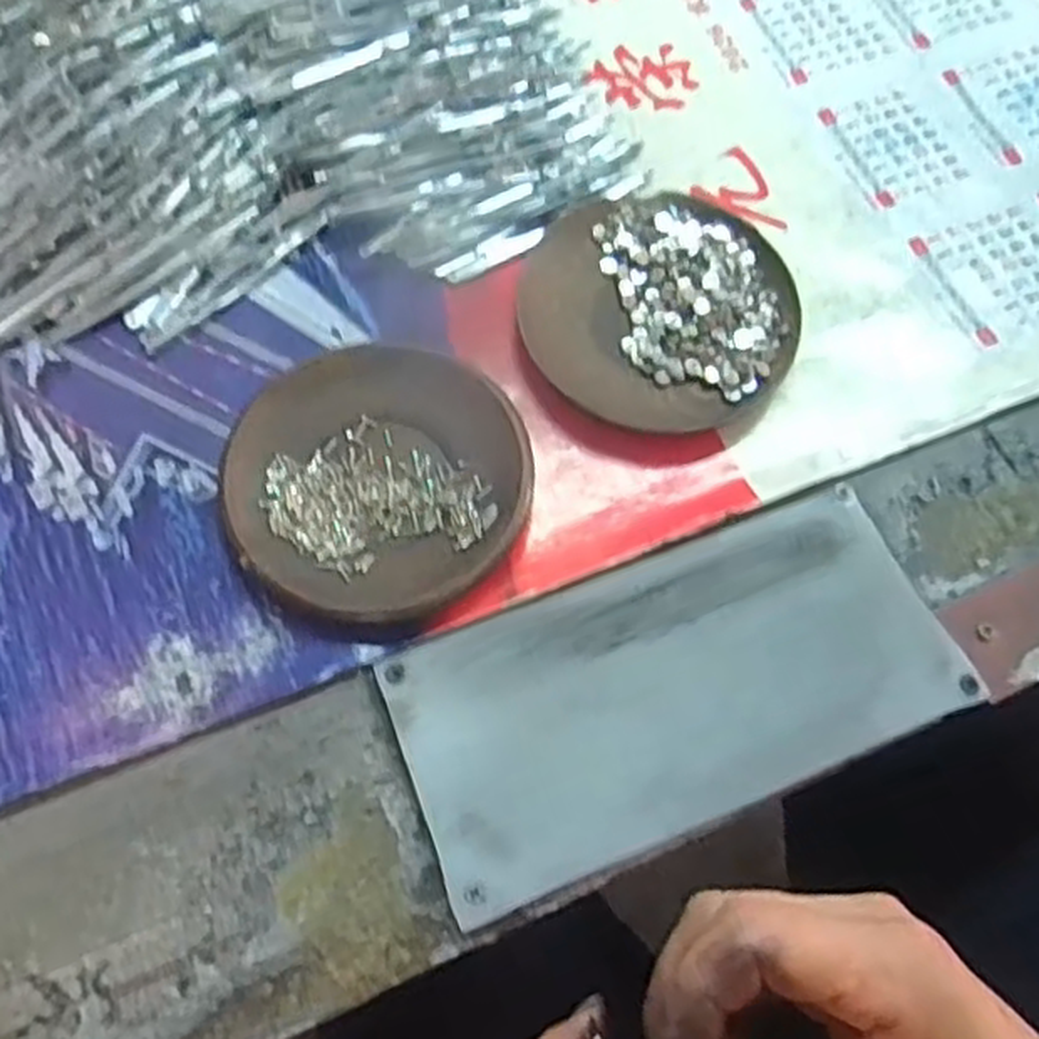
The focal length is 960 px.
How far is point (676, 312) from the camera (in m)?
0.392
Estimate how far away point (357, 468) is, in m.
0.359
